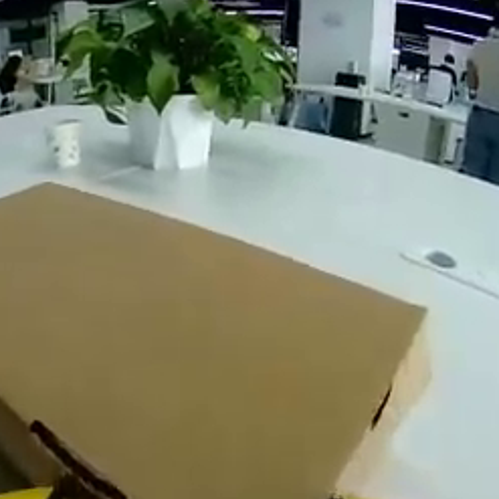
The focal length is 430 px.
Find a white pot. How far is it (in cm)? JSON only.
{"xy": [172, 140], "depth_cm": 65.4}
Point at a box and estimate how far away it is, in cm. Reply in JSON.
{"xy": [209, 382], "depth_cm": 12.8}
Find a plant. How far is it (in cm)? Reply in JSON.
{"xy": [154, 49], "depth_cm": 53.6}
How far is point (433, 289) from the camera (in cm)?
37.5
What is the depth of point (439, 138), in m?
2.747
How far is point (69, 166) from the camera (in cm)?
71.2
